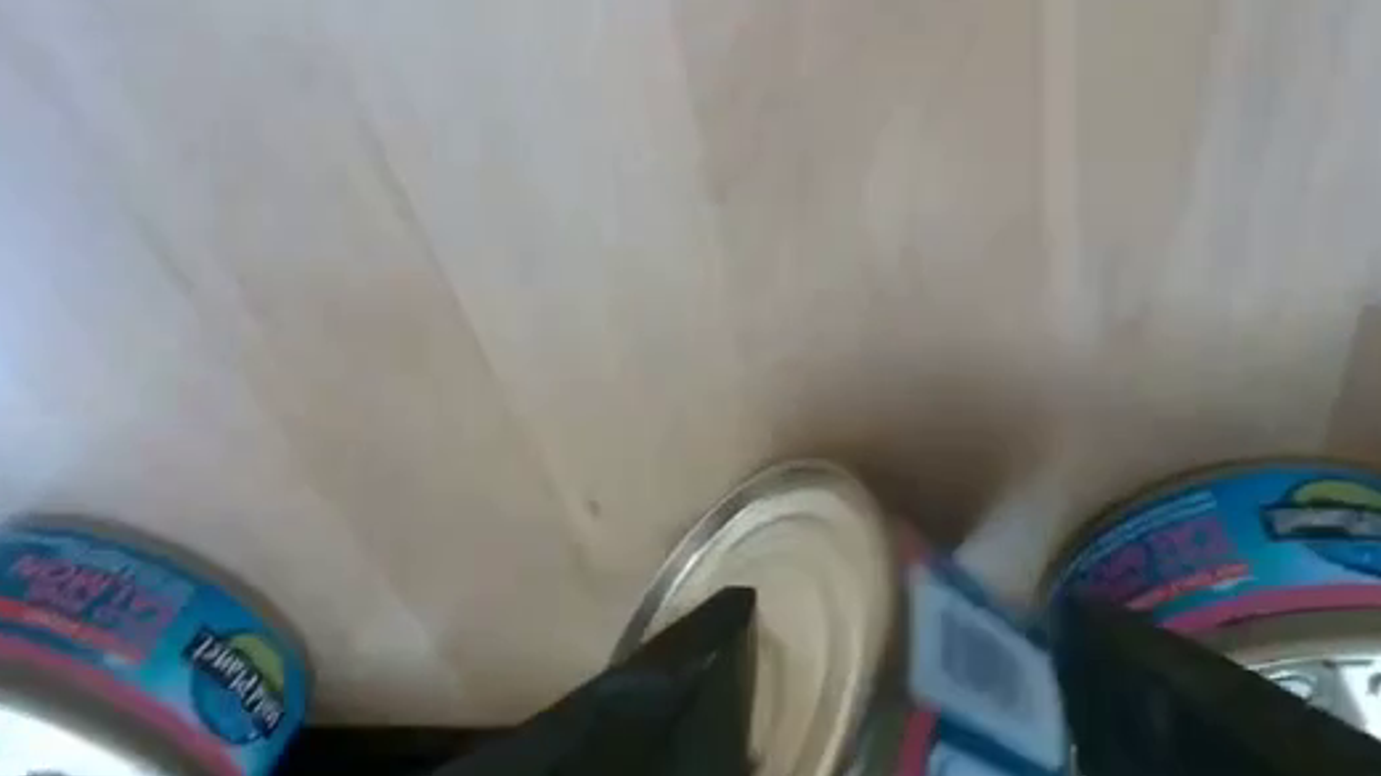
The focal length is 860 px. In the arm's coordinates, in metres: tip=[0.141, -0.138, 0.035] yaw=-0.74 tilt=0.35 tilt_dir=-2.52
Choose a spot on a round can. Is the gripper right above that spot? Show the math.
Round can: pixel (139, 681)
Going straight down, the gripper lands at: (902, 416)
Gap right in the image ≈ -0.146 m
Gap up in the image ≈ -0.052 m
Image right, in the arm's axes = (cos(yaw), sin(yaw)) = (cos(-0.74), sin(-0.74)) = (0.738, -0.674)
Image up, in the arm's axes = (-sin(yaw), cos(yaw)) = (0.674, 0.738)
Move = gap right × image right + gap up × image up = -0.146 × (0.738, -0.674) + (-0.052) × (0.674, 0.738) = (-0.143, 0.060) m
Goal = tip + move = (0.141, -0.138) + (-0.143, 0.060) = (-0.002, -0.078) m
Distance to move = √((-0.143)² + 0.060²) = 0.155 m
Lined up (within 0.02 m)? 0.155 ≥ 0.02, so no
